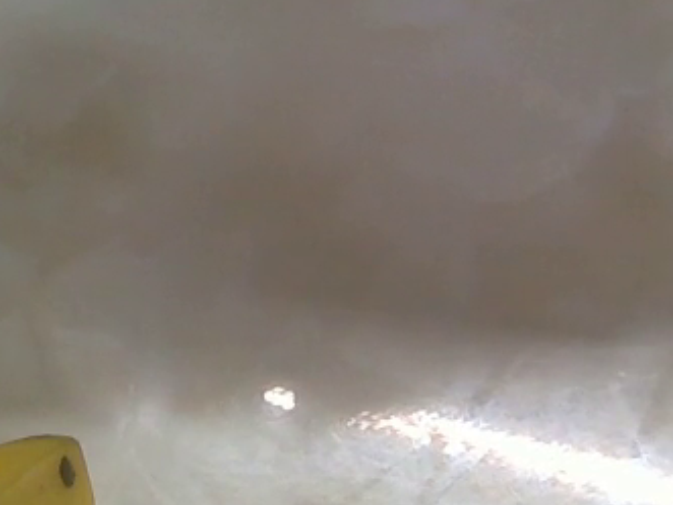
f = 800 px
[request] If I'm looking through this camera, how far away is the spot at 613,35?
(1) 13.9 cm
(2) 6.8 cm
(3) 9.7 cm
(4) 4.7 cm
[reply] (3) 9.7 cm
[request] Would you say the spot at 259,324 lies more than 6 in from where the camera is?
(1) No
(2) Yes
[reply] (1) No
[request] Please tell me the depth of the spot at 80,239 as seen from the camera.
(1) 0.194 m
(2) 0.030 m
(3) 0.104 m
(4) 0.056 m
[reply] (3) 0.104 m
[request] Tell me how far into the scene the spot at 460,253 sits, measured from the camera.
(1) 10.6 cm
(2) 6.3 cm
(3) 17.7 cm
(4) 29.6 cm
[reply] (1) 10.6 cm
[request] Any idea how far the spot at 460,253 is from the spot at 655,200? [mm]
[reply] 27 mm.
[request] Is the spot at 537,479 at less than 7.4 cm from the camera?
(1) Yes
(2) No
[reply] (2) No
